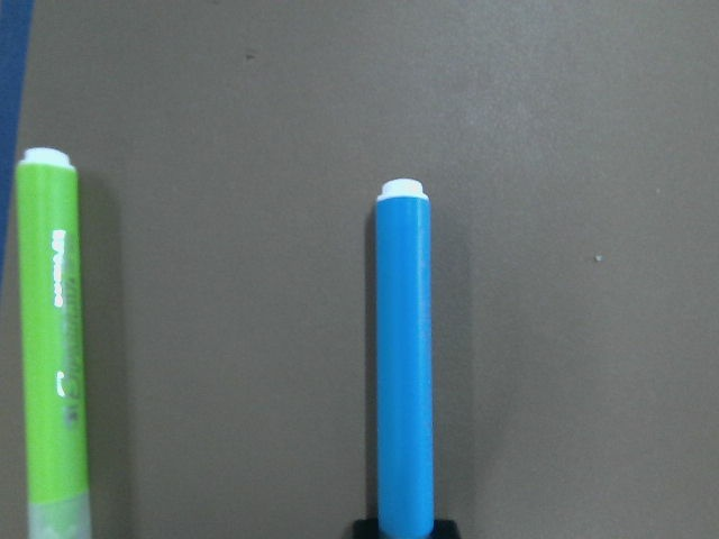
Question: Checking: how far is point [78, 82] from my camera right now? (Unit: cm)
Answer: 16.1 cm

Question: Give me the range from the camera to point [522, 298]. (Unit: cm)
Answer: 15.9 cm

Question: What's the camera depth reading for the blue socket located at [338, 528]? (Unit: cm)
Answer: There isn't a blue socket in this view.

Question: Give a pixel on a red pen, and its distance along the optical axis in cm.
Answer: No red pen in view, so I can't say.

